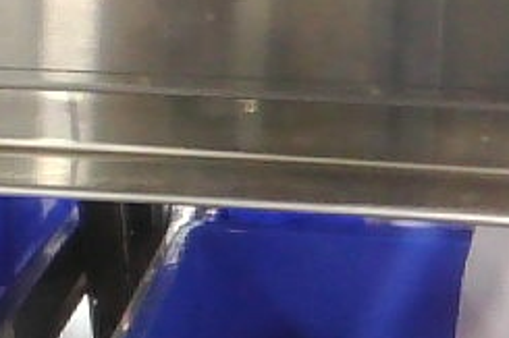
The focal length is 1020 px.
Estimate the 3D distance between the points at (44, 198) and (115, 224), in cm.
101.4
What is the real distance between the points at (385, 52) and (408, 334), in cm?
67.0
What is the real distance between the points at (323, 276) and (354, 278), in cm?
2.7
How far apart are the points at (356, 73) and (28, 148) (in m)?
0.108
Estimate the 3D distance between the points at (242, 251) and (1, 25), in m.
0.647
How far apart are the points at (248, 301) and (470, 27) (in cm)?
68.5
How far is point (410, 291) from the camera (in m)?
0.858
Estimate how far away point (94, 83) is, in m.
0.260
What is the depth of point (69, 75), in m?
0.260
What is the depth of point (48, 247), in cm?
118.1
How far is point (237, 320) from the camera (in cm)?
89.6
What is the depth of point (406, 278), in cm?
85.5
